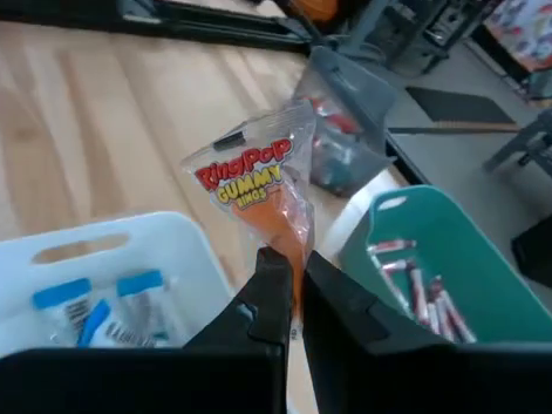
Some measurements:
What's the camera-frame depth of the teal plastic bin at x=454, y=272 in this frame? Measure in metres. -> 0.43 metres
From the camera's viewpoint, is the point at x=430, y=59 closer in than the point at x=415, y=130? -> Nope
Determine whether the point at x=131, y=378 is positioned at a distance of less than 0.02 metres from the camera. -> Nope
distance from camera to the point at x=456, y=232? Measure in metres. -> 0.43 metres
